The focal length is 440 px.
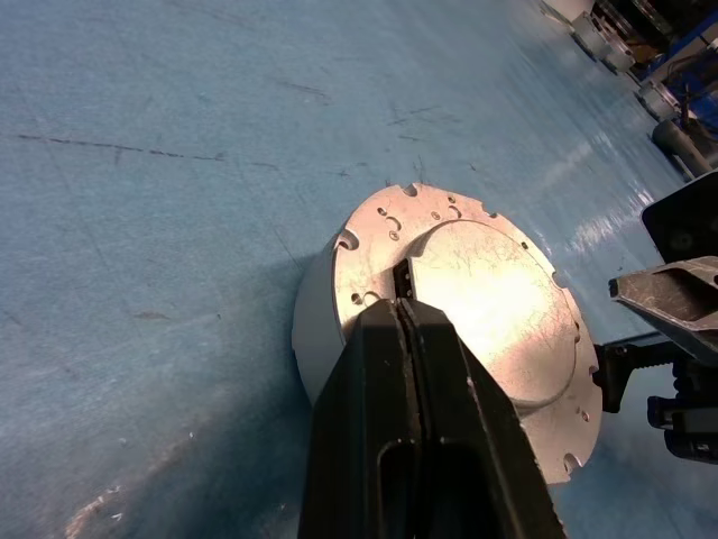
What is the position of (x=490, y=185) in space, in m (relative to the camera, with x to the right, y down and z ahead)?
(0.082, -0.054, 0.271)

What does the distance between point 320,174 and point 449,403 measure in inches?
5.15

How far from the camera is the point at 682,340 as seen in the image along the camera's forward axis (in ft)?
0.367

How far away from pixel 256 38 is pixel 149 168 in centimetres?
10.7

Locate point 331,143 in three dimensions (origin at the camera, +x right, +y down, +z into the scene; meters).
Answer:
(-0.011, -0.057, 0.194)

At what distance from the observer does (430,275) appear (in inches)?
4.40

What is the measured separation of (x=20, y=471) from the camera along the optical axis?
0.082 m

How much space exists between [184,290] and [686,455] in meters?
0.188

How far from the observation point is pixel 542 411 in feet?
0.381

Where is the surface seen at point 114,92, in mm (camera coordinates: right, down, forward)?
(-78, -58, 140)

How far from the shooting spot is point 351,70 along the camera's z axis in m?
0.242

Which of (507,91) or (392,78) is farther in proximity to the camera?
(507,91)

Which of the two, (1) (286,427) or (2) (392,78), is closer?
(1) (286,427)

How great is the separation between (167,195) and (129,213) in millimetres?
13

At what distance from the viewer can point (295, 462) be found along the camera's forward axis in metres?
0.113

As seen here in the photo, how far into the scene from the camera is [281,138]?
176 mm

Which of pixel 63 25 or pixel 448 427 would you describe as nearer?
pixel 448 427

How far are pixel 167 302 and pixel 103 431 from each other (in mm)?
34

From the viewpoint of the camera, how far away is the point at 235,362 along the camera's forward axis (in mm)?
116

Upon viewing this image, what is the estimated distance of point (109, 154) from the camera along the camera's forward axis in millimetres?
127

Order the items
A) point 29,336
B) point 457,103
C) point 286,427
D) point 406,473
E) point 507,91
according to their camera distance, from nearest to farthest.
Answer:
point 406,473 → point 29,336 → point 286,427 → point 457,103 → point 507,91

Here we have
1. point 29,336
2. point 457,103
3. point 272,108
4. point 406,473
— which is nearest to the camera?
point 406,473

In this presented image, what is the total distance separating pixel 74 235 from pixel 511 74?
43.5 centimetres
